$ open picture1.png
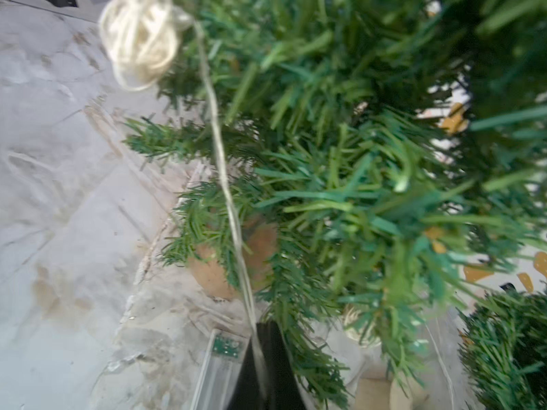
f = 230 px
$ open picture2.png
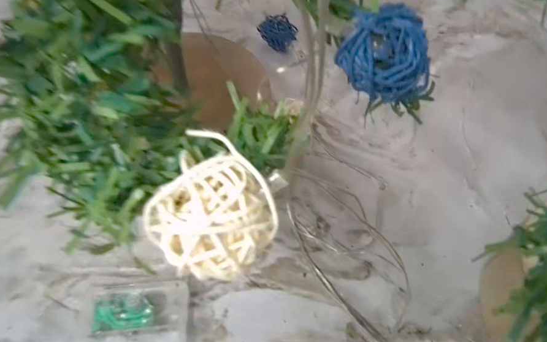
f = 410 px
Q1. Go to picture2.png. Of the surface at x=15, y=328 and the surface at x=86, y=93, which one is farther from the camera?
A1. the surface at x=15, y=328

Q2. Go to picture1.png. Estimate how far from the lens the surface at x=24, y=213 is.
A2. 20.7 cm

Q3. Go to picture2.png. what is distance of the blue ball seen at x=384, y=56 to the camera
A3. 12.4 cm

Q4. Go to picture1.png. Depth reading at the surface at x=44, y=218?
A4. 21.3 cm

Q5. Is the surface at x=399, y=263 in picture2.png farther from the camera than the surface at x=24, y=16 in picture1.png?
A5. no

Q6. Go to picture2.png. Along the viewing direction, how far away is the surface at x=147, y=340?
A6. 22.3 cm

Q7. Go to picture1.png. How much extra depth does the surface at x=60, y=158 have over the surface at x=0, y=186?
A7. 3.5 cm

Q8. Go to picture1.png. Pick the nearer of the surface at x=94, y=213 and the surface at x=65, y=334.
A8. the surface at x=65, y=334

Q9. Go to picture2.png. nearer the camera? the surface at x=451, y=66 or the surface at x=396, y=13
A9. the surface at x=396, y=13

